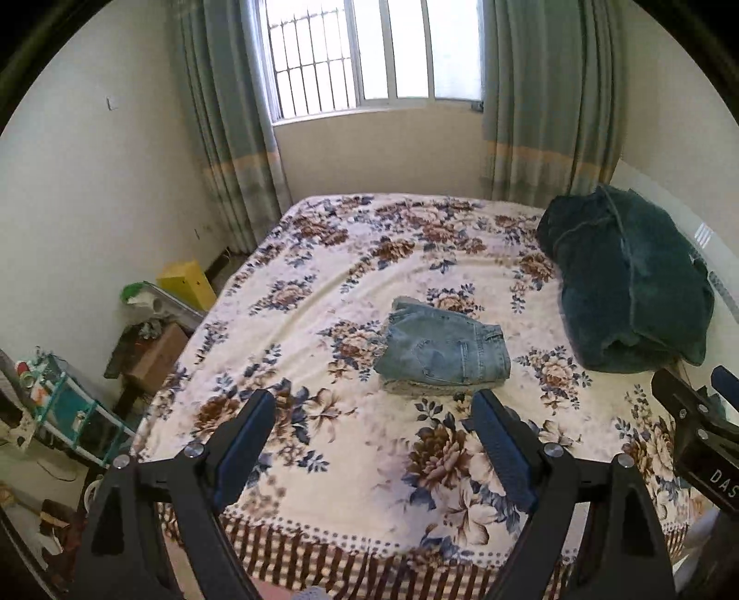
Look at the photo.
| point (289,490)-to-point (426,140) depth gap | 0.89 metres. |
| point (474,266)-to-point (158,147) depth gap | 0.19 metres. |
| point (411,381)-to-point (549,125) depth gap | 0.45 metres. |
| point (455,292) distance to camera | 0.89 metres. |
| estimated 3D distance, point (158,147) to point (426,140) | 1.65 metres. |
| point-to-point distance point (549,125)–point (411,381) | 1.52 metres. |
